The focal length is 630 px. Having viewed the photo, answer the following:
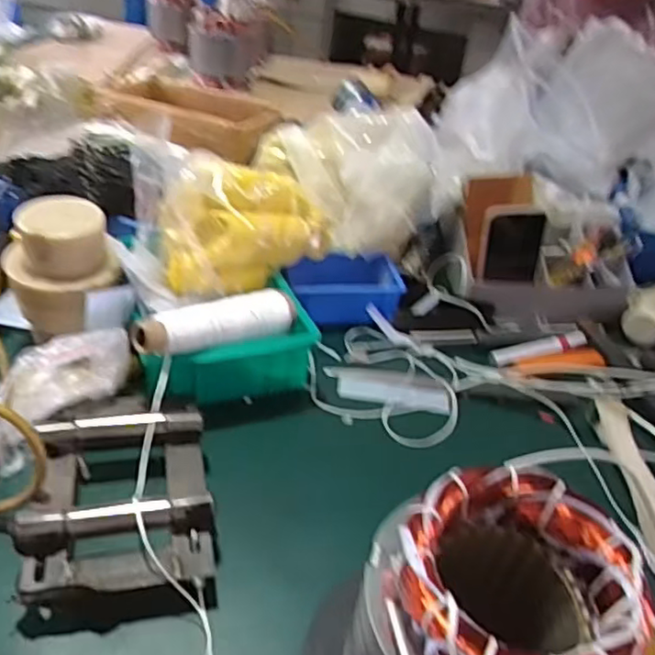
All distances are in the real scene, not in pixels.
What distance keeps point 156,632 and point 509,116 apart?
0.739m

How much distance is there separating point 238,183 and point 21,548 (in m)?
0.412

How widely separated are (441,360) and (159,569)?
1.385 feet

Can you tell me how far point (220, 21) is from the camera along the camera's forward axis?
1.495 meters

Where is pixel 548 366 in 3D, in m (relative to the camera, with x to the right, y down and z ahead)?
(0.262, 0.046, 0.750)

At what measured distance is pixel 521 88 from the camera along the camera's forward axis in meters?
0.848

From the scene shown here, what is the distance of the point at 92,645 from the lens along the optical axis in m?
0.440

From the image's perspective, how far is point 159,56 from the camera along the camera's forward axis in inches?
65.88

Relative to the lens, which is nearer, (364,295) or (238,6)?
(364,295)

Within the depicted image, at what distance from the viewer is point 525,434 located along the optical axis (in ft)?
2.190

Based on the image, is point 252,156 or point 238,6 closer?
point 252,156

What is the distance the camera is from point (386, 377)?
0.717 meters

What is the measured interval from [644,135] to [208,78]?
102.1 cm

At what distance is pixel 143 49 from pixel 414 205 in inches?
48.99

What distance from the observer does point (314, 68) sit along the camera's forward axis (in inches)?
65.26

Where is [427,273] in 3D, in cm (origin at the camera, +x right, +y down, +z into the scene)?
(14.0, -7.6, 89.0)

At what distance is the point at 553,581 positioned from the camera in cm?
37.0

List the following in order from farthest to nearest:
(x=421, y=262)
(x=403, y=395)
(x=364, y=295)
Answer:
1. (x=421, y=262)
2. (x=364, y=295)
3. (x=403, y=395)

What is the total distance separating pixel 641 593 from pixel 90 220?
0.552 m

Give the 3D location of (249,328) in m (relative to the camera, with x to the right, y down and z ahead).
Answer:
(-0.078, 0.001, 0.633)

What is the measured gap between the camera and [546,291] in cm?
83.1

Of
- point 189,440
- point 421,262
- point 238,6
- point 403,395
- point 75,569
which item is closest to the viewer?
point 75,569

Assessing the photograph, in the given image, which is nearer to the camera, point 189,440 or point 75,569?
point 75,569
